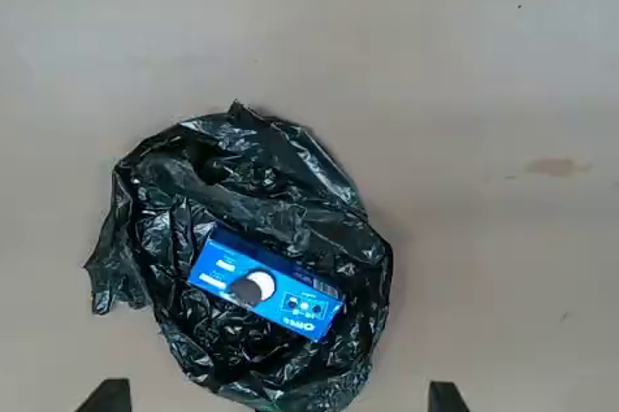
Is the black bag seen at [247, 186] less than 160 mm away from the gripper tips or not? no
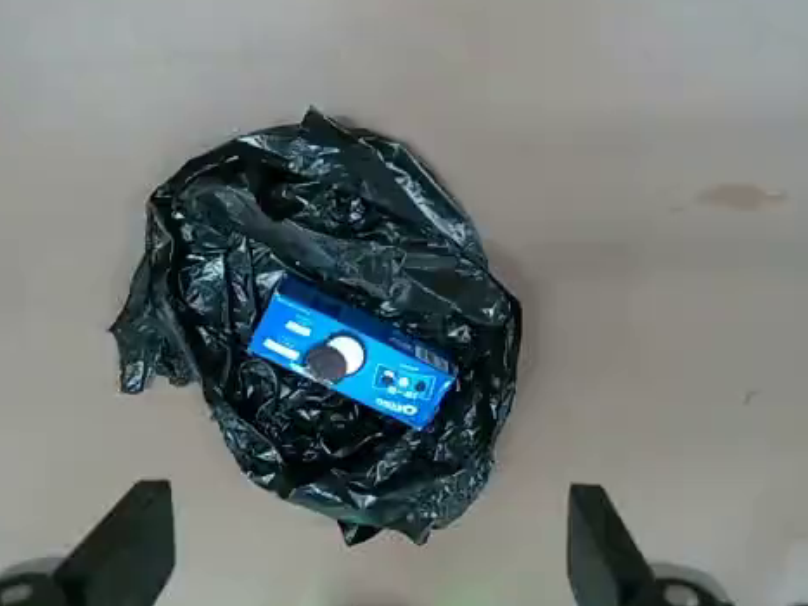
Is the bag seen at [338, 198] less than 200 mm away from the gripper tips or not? no
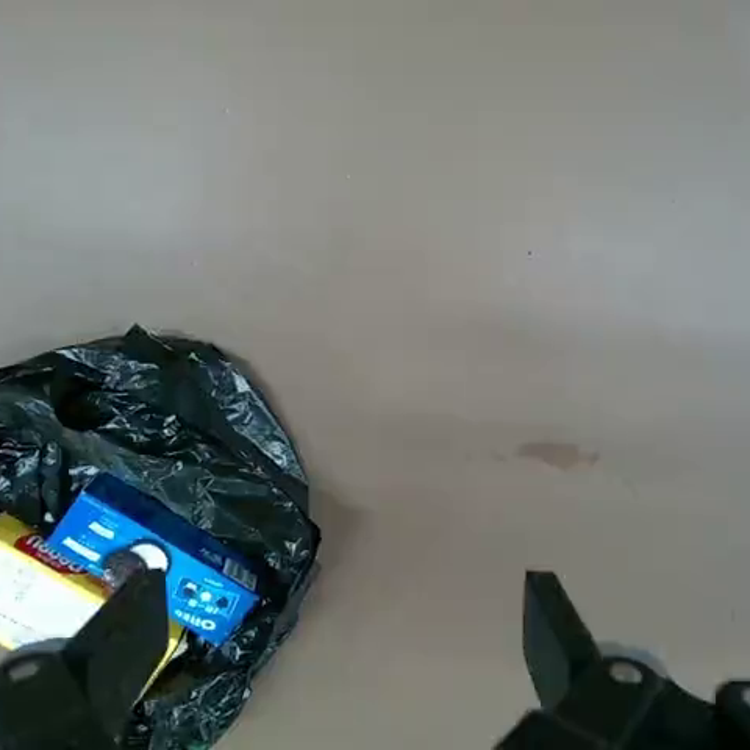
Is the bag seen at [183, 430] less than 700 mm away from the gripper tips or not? yes
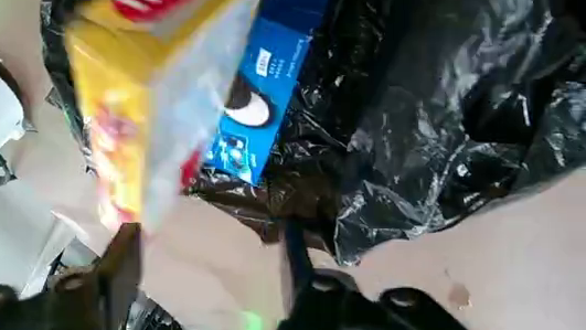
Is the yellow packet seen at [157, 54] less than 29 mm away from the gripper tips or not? no
